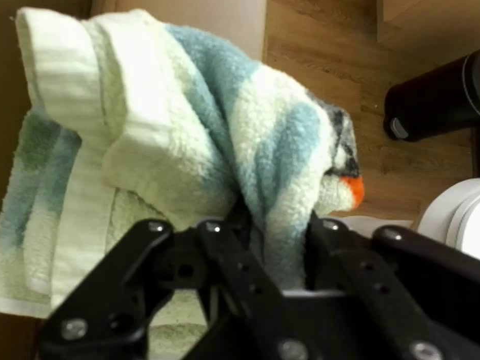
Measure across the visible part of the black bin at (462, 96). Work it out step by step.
True size ≈ 18.9 cm
Edges: (444, 65), (459, 128)
Apparent size = √((459 − 444)² + (128 − 65)²) = 65 px
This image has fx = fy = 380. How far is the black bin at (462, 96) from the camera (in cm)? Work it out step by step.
Depth = focal length × true size ÷ apparent size = 380 × 18.9 ÷ 65 = 110.5 cm
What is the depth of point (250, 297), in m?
0.088
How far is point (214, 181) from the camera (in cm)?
14.9
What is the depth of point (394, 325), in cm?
8.0
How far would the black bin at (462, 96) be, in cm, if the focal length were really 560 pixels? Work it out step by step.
Depth = focal length × true size ÷ apparent size = 560 × 18.9 ÷ 65 = 162.8 cm
